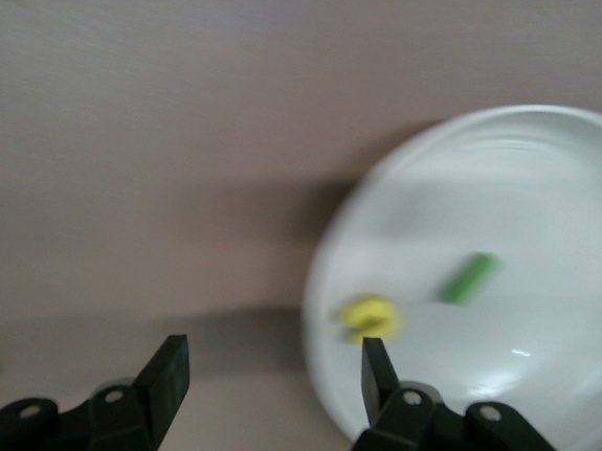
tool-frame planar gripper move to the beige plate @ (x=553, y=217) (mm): 141 to the right, 49 up
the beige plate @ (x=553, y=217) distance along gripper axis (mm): 50
